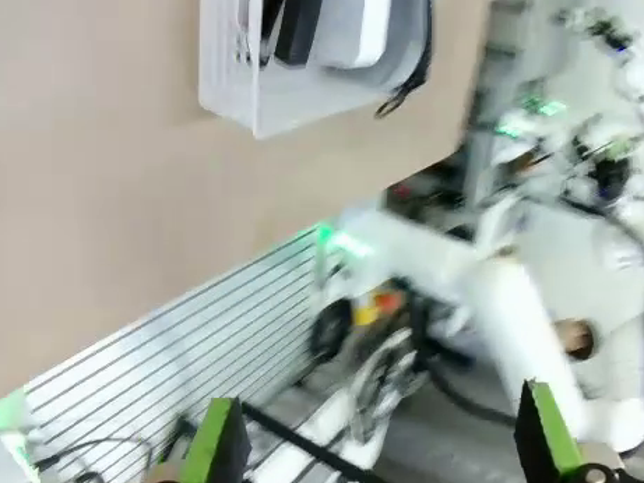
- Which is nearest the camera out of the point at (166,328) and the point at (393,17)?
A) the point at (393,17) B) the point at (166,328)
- A
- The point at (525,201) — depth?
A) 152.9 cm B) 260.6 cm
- B
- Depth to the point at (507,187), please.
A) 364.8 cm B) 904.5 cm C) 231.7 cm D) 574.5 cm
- C
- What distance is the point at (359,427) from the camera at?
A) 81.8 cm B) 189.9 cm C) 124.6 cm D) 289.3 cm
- C
